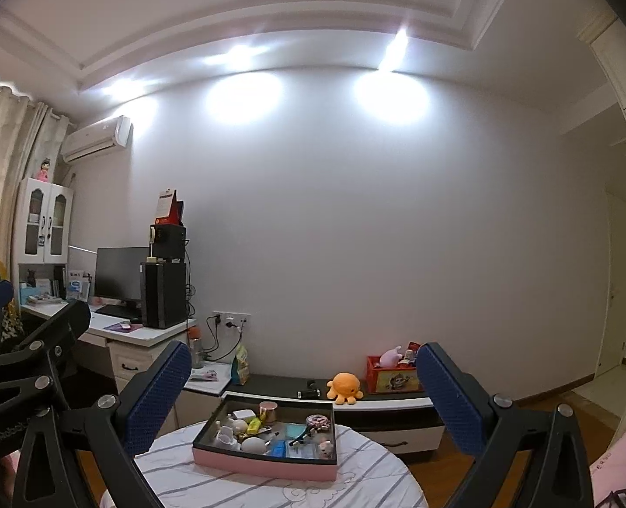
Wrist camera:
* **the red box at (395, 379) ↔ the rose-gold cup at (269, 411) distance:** 3 ft
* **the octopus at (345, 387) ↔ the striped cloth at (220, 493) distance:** 3 ft
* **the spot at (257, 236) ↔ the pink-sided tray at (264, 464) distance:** 4 ft
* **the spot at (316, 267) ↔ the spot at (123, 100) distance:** 8 ft
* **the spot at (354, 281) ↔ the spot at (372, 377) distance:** 2 ft
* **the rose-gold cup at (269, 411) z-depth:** 2 ft
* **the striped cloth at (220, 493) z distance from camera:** 1 ft
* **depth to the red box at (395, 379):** 4 ft
